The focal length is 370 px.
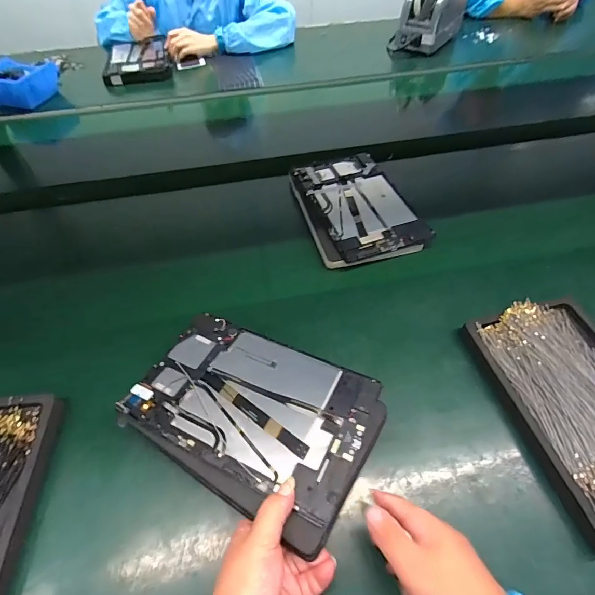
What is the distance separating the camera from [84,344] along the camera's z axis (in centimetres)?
49.1

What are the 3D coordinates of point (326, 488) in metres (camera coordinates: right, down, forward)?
(0.025, 0.165, 0.319)

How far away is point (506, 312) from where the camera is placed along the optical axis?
46.4 cm

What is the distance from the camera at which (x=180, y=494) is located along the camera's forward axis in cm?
37.8

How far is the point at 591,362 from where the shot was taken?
1.416ft

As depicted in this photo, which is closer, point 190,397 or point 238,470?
point 238,470

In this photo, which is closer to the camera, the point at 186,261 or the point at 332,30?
the point at 186,261

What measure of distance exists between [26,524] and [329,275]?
1.484ft

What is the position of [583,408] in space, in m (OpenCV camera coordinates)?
(0.303, 0.117, 0.390)

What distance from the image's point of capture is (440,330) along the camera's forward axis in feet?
1.532

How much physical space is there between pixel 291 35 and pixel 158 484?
113.3 centimetres

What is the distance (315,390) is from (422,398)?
5.06 inches

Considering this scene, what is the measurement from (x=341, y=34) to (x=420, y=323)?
1.059 meters

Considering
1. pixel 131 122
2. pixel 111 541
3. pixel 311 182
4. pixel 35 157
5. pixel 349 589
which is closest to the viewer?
pixel 349 589

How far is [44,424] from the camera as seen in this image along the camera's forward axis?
15.57 inches

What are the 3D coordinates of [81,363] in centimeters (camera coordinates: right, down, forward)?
(-27.8, 8.5, 47.4)

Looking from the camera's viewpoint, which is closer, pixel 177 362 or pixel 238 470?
pixel 238 470

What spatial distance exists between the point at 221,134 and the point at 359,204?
1.096 m

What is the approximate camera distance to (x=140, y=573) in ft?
1.092

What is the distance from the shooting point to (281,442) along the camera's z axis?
353mm

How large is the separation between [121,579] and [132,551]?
0.022 metres

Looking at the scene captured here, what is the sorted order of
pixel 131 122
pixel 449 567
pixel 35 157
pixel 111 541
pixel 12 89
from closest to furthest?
pixel 449 567, pixel 111 541, pixel 12 89, pixel 35 157, pixel 131 122

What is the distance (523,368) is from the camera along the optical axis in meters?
0.423
